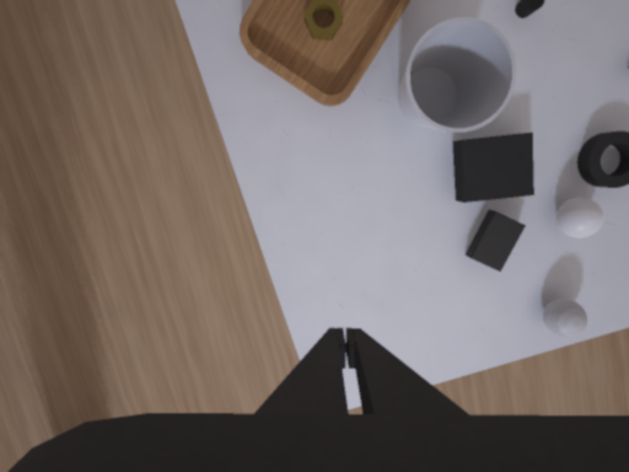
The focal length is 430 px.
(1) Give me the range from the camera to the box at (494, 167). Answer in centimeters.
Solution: Approximately 40.7 cm.
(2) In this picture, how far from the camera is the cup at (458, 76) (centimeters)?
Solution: That's 40.2 cm.
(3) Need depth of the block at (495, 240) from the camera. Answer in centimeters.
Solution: That's 42.7 cm.
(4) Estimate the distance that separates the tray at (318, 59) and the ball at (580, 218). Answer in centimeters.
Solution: Roughly 29.3 cm in a straight line.
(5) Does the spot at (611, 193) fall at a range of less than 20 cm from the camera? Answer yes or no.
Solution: no
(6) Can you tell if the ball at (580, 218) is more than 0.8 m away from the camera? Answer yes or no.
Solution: no
